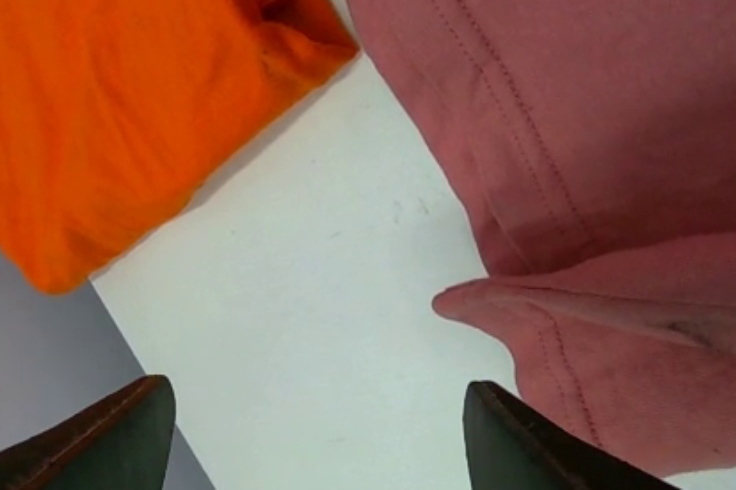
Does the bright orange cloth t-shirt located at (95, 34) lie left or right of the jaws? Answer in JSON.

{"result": "left"}

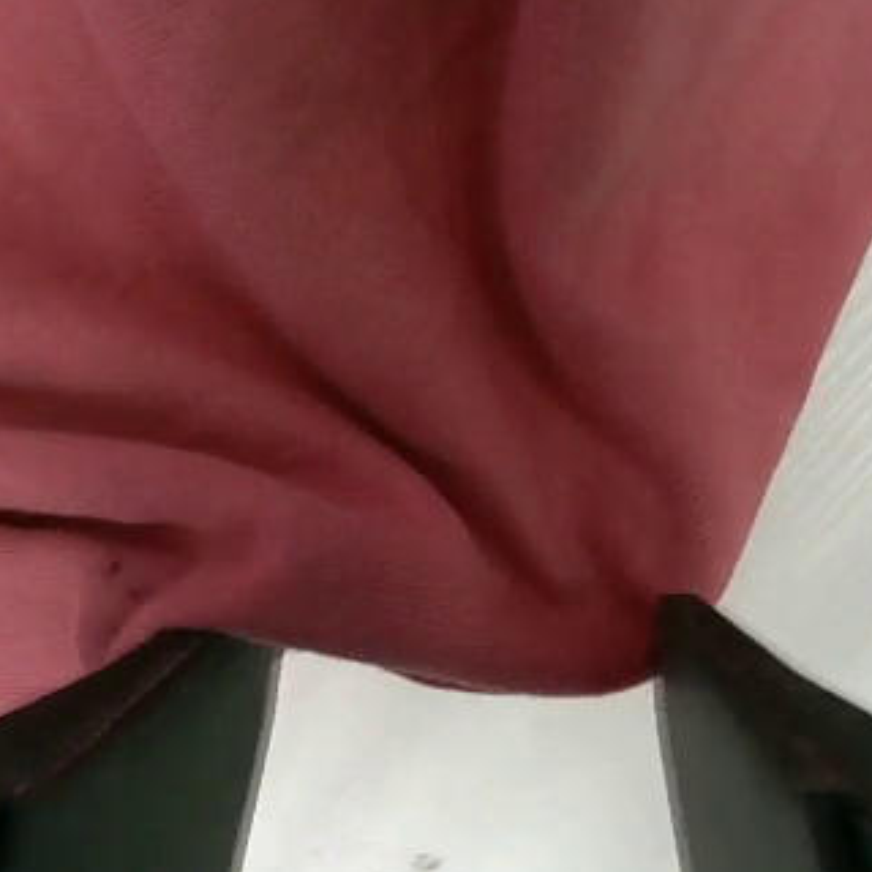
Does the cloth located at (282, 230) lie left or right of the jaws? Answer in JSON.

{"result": "left"}

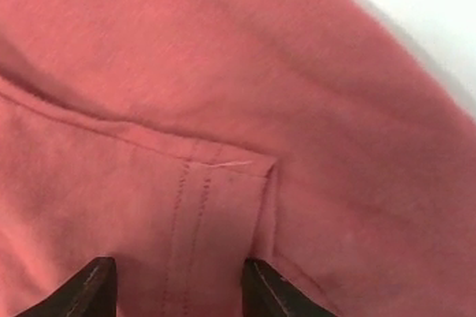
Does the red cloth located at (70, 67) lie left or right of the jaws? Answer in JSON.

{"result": "left"}

